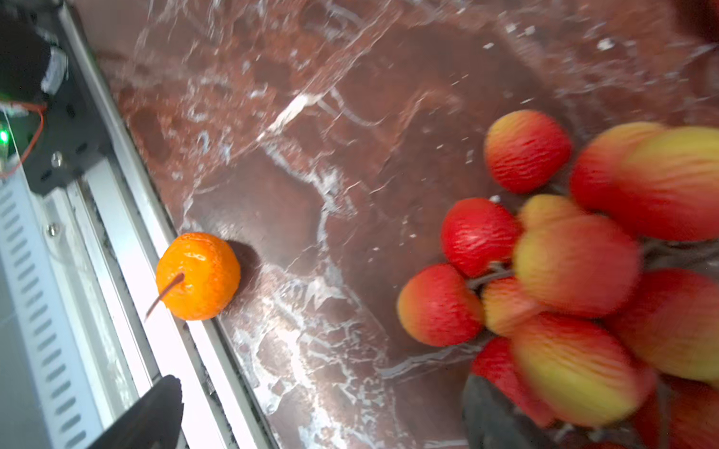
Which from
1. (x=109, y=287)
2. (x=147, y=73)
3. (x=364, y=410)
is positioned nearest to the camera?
(x=364, y=410)

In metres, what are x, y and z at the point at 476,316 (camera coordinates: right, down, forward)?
(0.054, 0.040, 0.165)

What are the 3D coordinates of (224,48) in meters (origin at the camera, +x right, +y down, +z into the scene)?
(-0.106, -0.130, 0.235)

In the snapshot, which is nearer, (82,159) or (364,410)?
(364,410)

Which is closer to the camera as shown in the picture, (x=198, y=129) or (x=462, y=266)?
(x=462, y=266)

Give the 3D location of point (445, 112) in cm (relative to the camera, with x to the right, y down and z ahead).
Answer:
(5.4, -6.8, 21.3)

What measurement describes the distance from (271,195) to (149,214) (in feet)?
0.311

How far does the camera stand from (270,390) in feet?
0.648

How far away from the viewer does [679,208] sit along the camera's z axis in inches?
4.58

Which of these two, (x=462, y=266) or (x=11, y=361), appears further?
(x=11, y=361)

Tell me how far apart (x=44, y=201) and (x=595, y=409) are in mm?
352

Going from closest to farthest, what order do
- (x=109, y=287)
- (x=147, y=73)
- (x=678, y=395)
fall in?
(x=678, y=395) → (x=109, y=287) → (x=147, y=73)

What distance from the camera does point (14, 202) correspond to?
229 millimetres

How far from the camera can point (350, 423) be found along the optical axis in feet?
0.628

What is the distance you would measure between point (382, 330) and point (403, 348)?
0.015 m

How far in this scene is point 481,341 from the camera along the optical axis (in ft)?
0.628

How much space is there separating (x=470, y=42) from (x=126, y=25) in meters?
0.280

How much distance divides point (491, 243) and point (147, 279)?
220 millimetres

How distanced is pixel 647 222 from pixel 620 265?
16 mm

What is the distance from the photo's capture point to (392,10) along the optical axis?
0.226 meters

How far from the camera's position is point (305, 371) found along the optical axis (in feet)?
0.647

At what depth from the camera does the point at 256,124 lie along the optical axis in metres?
0.223

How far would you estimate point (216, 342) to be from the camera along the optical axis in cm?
20.5
